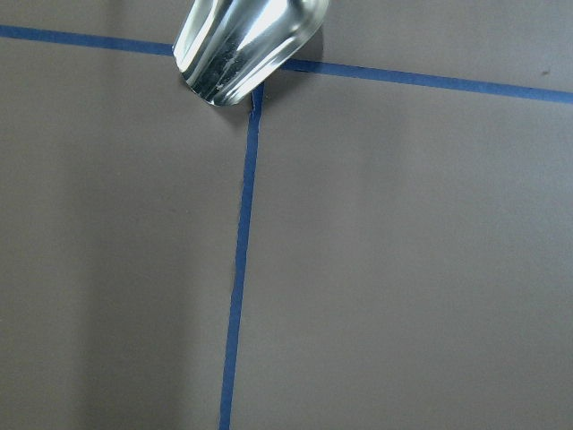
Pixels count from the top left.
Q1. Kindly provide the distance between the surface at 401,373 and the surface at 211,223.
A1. 22.2 centimetres.

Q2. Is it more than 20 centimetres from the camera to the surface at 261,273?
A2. Yes.

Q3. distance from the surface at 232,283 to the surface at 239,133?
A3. 13.4 centimetres.

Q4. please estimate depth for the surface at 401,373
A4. 38.2 centimetres.

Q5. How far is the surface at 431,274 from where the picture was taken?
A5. 38.0 centimetres.

